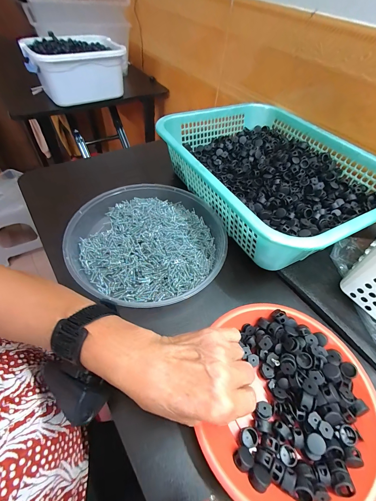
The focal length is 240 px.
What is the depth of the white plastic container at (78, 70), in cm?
74.0
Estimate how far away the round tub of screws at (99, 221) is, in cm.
37.4
